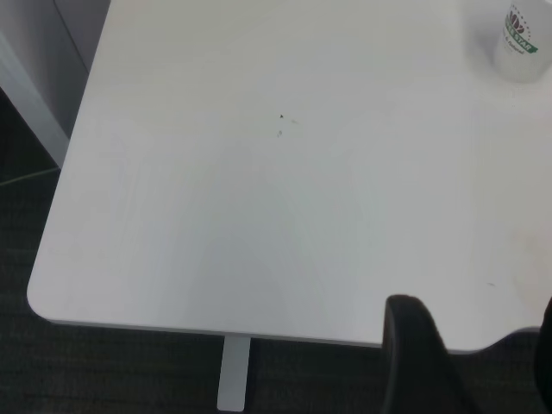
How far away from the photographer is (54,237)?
0.499 m

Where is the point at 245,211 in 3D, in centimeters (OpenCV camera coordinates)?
(-3.5, -0.2, 51.2)

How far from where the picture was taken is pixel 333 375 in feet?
3.967

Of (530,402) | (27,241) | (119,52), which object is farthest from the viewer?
(27,241)

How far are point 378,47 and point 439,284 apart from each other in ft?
0.916

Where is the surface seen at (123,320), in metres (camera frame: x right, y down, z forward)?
(-0.139, 0.094, 0.466)

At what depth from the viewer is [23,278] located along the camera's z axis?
130.8 cm

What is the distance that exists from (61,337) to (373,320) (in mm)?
996

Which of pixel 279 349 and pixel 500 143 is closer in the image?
pixel 500 143

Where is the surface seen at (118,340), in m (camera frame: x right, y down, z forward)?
(-0.380, 0.297, 1.240)

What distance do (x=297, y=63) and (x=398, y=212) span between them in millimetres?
207

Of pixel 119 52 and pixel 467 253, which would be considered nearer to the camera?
pixel 467 253

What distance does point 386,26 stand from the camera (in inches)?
24.11

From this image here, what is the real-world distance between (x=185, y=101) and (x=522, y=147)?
0.353m

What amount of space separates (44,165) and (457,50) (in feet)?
3.954

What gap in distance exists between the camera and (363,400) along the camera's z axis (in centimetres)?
118.9

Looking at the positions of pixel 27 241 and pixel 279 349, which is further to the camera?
pixel 27 241

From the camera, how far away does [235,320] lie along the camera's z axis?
46.7 cm

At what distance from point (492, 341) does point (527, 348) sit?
2.916 feet

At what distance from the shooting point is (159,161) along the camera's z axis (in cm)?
53.5

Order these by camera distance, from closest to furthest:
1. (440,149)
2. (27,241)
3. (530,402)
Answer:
(440,149) → (530,402) → (27,241)

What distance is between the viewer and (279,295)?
18.78 inches

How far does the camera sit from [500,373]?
1212 mm
